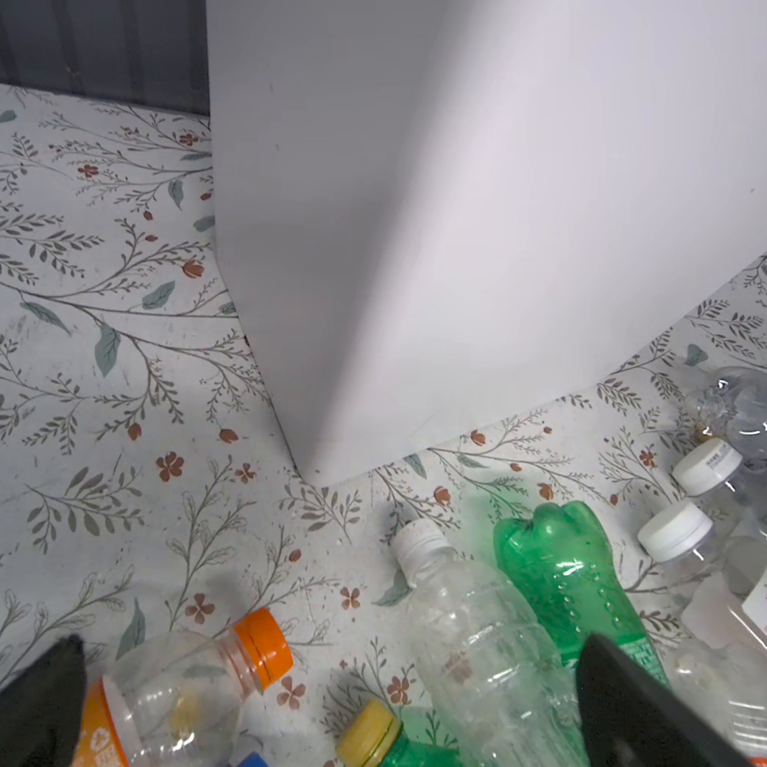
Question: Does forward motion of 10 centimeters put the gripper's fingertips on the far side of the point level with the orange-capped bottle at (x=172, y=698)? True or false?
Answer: true

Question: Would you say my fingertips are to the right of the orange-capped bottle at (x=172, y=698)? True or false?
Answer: true

